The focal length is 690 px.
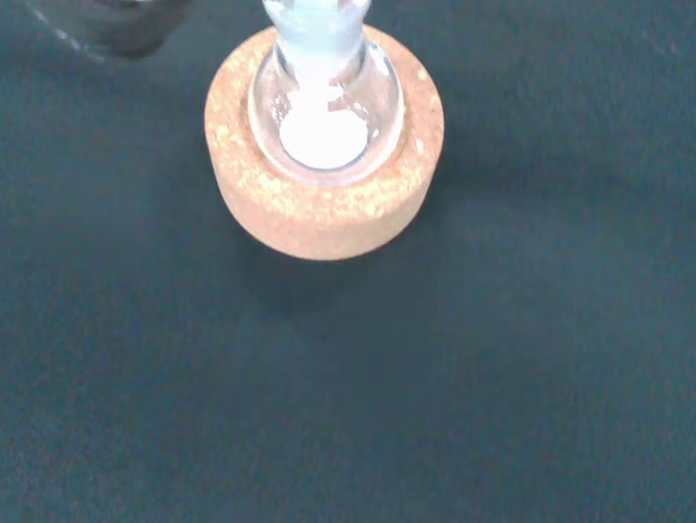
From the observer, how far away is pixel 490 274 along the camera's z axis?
24.4 cm

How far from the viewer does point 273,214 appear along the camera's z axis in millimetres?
222

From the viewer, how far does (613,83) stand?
0.904 ft

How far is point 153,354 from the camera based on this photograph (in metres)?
0.226

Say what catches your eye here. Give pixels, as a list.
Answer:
- glass bulb (324, 117)

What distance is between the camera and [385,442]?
221 mm

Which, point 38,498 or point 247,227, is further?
point 247,227

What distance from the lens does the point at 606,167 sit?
0.262 m

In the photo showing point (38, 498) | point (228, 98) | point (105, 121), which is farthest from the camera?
point (105, 121)

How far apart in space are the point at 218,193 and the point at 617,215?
145 mm

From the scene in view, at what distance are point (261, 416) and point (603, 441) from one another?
10.9 centimetres

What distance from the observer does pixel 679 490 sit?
222 millimetres

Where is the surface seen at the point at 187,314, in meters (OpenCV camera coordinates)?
(-0.053, 0.018, 0.232)

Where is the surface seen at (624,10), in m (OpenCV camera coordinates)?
(0.114, -0.103, 0.289)

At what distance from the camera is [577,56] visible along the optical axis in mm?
279

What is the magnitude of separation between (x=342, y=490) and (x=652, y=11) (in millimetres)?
228

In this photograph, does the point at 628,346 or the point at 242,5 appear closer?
the point at 628,346

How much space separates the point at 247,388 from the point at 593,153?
0.506 feet
